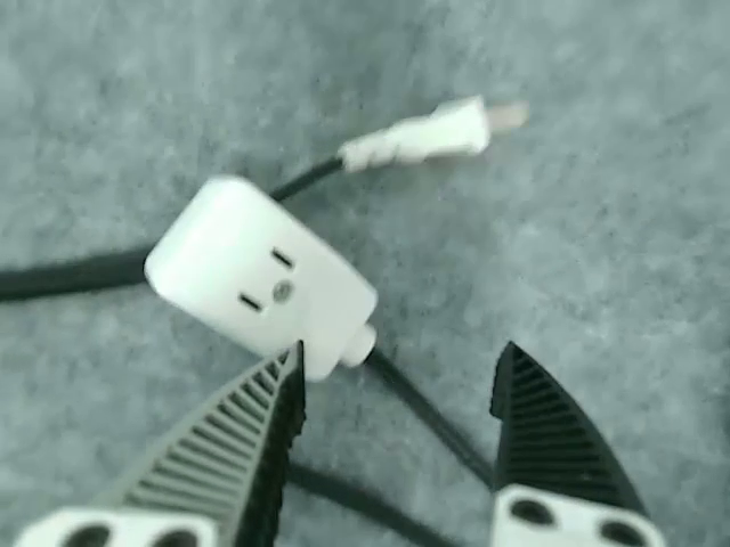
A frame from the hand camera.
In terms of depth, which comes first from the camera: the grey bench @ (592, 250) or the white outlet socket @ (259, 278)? The white outlet socket.
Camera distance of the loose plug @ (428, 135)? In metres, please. 0.146 m.
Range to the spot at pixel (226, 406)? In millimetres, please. 100 mm.
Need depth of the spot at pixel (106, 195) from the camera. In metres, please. 0.133 m.
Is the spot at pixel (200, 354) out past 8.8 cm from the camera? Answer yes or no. Yes.
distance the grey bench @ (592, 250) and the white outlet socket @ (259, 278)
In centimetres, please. 12.5 cm.
